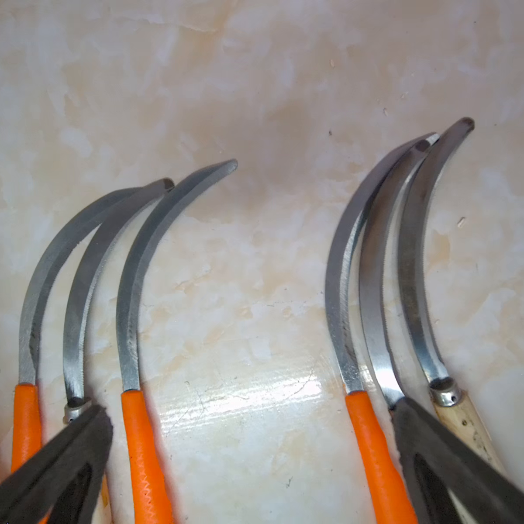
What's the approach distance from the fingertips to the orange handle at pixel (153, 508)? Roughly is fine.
5 centimetres

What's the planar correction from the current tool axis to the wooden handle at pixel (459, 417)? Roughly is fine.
13 centimetres to the right, then 8 centimetres down

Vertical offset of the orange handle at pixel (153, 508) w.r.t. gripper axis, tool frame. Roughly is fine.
15 centimetres down

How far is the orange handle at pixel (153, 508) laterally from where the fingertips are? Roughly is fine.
7 centimetres to the left

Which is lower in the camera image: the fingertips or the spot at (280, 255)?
the fingertips

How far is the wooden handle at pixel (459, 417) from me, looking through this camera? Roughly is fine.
18 centimetres

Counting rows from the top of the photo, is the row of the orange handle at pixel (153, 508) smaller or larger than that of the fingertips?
larger

